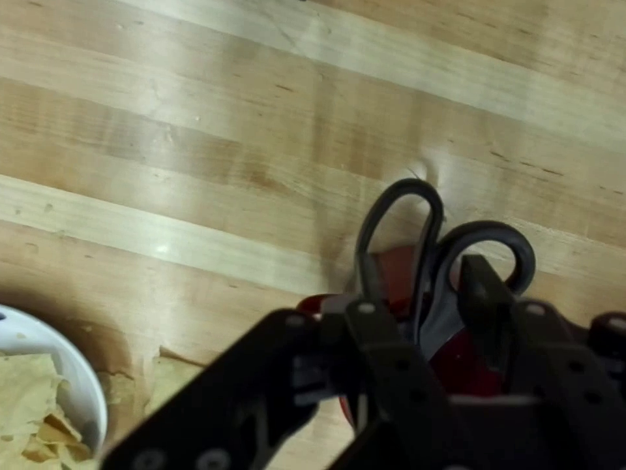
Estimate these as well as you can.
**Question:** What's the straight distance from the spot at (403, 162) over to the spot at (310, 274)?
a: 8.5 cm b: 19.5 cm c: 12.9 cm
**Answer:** a

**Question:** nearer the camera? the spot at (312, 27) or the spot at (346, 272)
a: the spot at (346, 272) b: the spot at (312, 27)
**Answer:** b

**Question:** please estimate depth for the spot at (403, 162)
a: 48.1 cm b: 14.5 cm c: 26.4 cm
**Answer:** c

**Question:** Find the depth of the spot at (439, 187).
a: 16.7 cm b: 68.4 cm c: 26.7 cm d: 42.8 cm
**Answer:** c

